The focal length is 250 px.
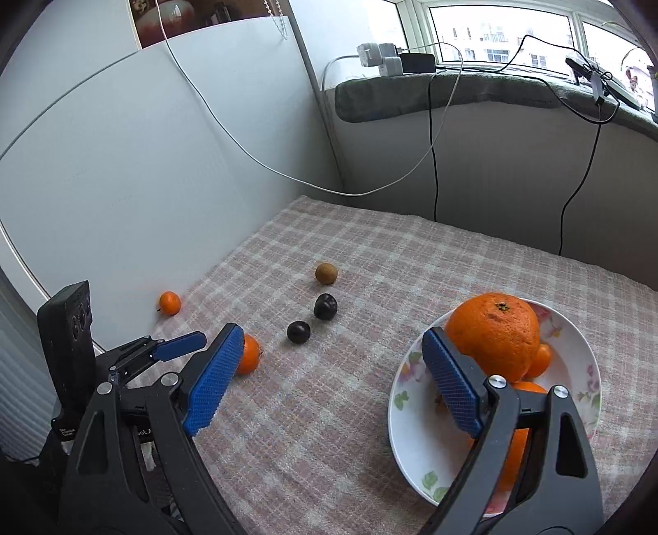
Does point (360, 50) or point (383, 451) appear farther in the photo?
point (360, 50)

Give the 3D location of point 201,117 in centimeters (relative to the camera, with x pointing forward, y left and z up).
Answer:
(31.3, 20.3, 22.4)

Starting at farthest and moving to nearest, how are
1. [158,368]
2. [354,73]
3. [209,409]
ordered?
[354,73] > [158,368] > [209,409]

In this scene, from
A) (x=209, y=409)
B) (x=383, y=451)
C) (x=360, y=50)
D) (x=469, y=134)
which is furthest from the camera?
(x=360, y=50)

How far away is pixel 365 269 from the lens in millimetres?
303

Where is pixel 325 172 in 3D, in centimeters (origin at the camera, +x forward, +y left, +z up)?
(55.4, 1.3, 20.0)

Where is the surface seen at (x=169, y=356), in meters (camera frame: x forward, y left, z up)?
(0.203, 0.161, -0.096)

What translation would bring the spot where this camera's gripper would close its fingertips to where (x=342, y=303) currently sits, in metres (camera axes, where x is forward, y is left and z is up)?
(0.147, -0.011, -0.012)

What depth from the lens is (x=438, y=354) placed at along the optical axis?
9.2 centimetres

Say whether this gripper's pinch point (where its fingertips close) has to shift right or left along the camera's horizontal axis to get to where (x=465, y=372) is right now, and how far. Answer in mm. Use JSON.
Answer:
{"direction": "right", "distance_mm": 46}

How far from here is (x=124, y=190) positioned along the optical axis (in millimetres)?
260

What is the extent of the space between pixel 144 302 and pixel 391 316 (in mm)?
368

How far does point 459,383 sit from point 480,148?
37.4 centimetres

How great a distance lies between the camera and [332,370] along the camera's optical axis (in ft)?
0.716

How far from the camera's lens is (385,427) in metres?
0.163

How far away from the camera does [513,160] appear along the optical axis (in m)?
0.286

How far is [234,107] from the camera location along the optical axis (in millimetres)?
349

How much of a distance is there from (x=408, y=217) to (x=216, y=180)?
309 millimetres

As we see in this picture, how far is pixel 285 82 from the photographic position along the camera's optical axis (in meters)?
0.402

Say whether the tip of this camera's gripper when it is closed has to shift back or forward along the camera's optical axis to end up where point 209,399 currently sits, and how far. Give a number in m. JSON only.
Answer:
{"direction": "back", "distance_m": 0.058}

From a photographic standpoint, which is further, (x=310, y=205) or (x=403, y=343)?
(x=310, y=205)

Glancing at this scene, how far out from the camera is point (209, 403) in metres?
0.071

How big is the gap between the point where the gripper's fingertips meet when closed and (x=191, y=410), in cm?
8.3

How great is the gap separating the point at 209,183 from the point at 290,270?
0.199 meters

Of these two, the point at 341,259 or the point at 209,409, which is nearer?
the point at 209,409

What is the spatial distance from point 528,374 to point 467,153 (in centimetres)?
33.0

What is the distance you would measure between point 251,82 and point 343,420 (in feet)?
1.645
